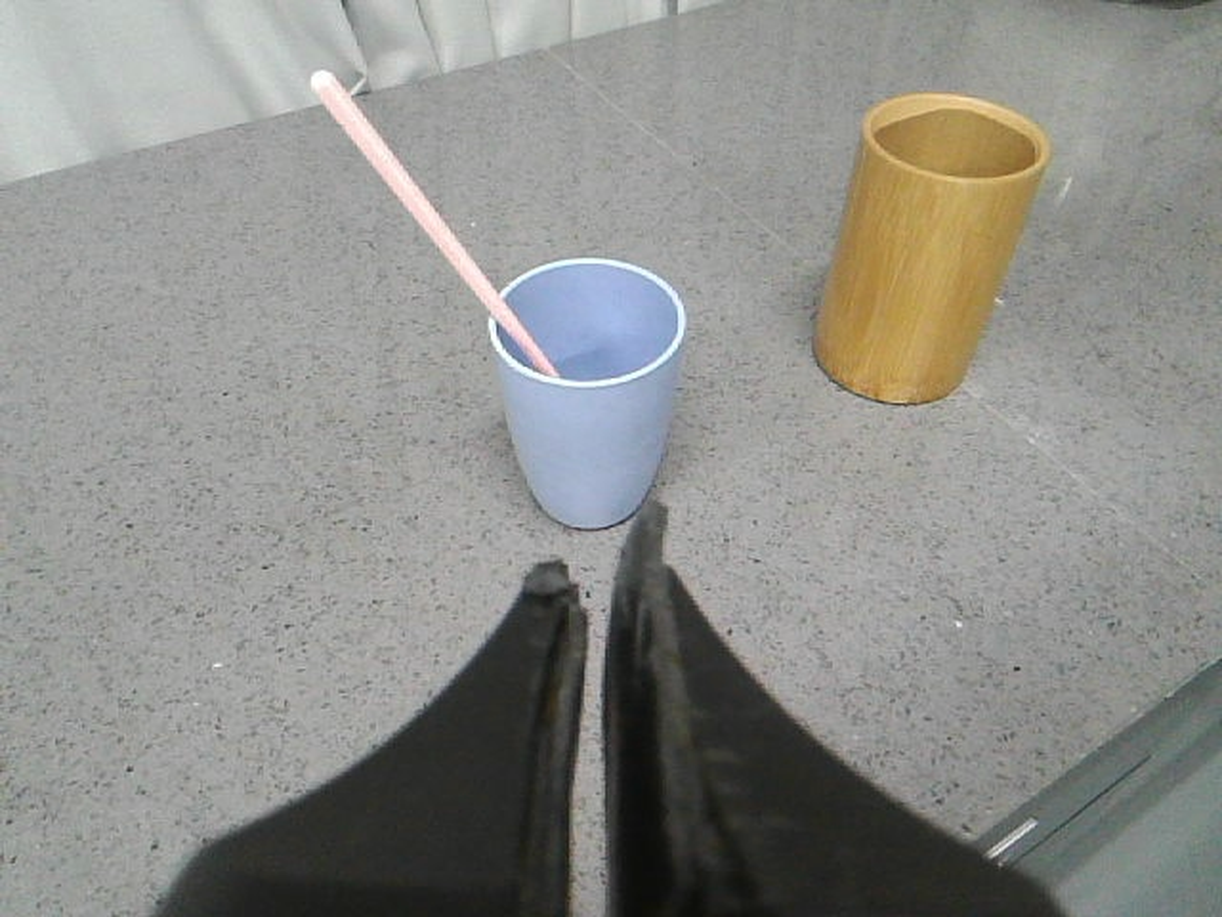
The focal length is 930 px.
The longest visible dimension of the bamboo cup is 15.0 centimeters.
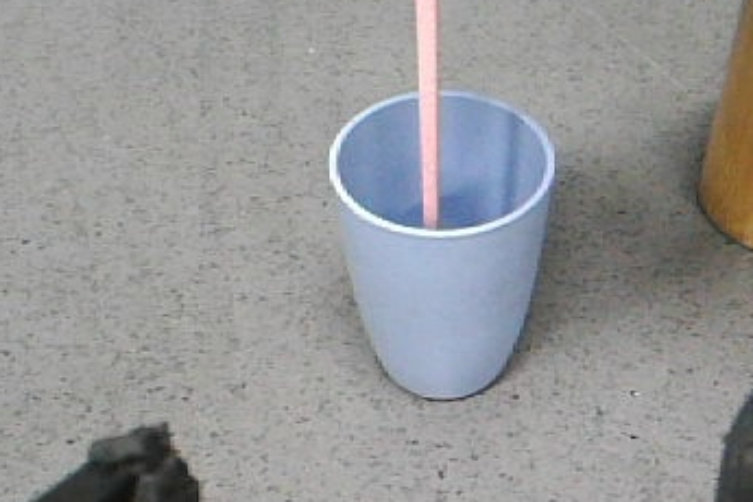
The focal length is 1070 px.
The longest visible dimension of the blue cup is 11.6 centimeters.
